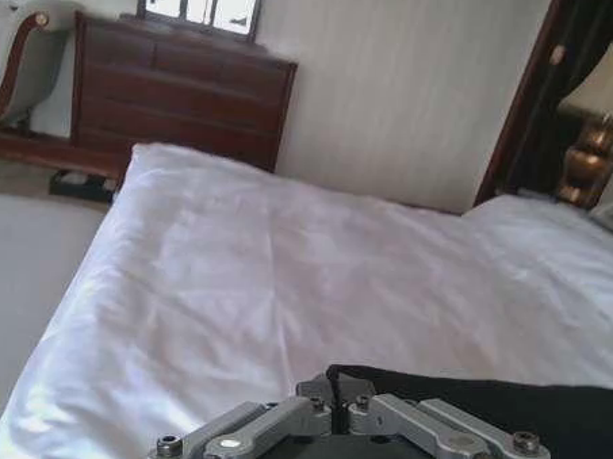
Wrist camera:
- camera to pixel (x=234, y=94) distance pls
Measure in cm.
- It's roughly 299.3cm from the lens.
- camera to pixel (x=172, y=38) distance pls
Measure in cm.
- It's roughly 284.4cm from the lens.
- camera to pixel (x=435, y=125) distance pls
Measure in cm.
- It's roughly 372.5cm from the lens.
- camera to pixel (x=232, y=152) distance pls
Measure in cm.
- It's roughly 311.5cm from the lens.
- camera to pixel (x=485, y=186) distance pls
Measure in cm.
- It's roughly 381.6cm from the lens.
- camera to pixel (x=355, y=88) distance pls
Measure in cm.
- It's roughly 356.2cm from the lens.
